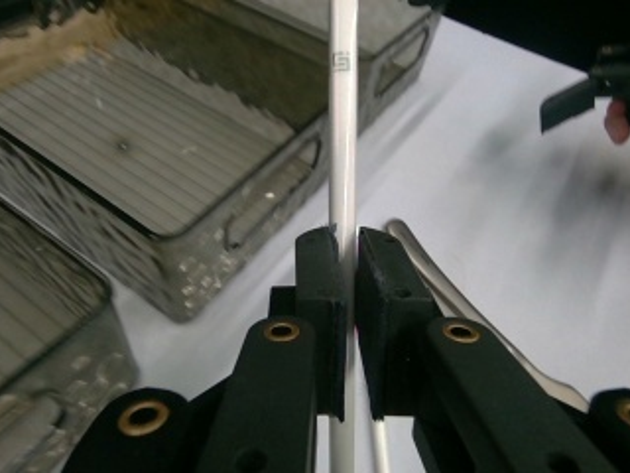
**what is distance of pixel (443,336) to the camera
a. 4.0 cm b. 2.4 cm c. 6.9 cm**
c.

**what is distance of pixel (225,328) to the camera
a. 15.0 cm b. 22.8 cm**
b.

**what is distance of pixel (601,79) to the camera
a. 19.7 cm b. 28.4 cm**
b.

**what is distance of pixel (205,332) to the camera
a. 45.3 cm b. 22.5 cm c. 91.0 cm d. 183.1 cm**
b.

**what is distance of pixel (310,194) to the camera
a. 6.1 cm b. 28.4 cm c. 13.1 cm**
b.

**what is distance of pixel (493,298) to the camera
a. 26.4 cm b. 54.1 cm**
a.

